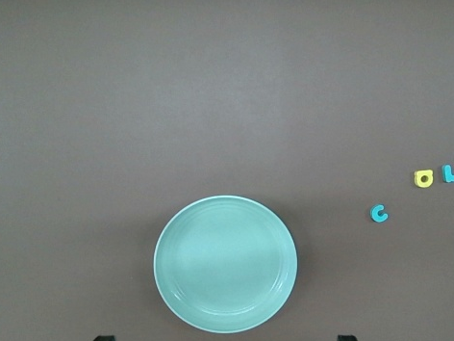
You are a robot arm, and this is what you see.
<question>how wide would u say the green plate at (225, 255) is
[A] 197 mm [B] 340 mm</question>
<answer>A</answer>
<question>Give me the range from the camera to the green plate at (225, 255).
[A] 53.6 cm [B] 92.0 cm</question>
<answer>A</answer>
